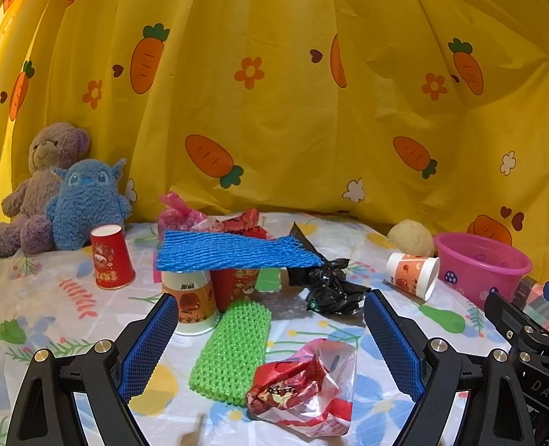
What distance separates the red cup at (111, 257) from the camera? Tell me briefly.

Estimated at 11.8 in.

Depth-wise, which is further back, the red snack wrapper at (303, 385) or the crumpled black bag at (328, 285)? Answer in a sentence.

The farther one is the crumpled black bag.

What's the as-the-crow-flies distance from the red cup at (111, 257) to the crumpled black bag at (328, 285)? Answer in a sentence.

I get 12.2 in.

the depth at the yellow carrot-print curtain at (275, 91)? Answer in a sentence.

The camera is 19.4 in from the yellow carrot-print curtain at (275, 91).

